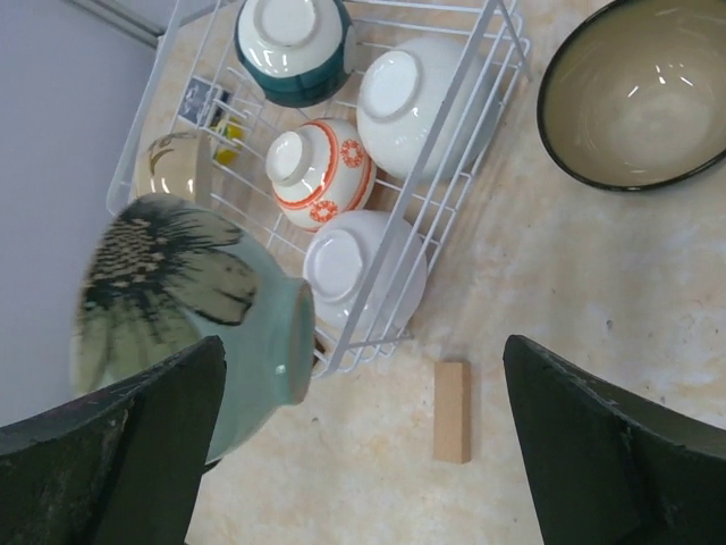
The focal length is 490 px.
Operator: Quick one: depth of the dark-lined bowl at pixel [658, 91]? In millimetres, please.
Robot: 314mm
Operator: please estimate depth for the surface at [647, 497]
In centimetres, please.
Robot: 7.1cm
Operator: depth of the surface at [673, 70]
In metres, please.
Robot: 0.303m
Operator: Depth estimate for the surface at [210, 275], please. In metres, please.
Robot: 0.173m
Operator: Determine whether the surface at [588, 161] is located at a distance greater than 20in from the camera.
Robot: no
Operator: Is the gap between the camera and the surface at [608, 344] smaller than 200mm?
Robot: no
